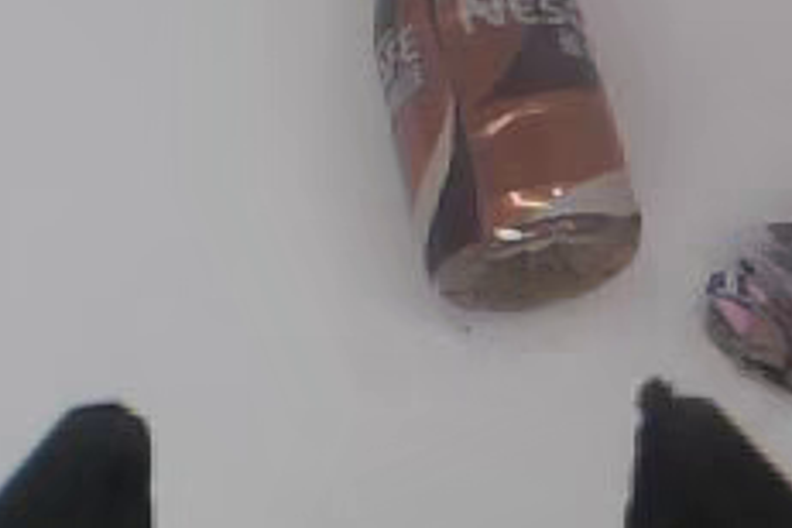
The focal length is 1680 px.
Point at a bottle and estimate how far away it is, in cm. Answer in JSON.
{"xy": [498, 108], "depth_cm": 42.0}
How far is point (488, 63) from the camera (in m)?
0.426
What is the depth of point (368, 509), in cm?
43.6
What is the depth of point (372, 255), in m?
0.464
